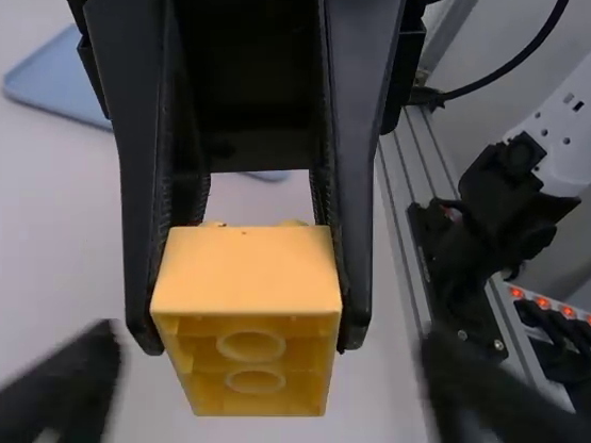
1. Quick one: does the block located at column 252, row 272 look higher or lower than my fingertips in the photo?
Higher
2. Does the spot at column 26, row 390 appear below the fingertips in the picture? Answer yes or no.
Yes
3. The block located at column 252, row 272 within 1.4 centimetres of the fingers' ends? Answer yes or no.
No
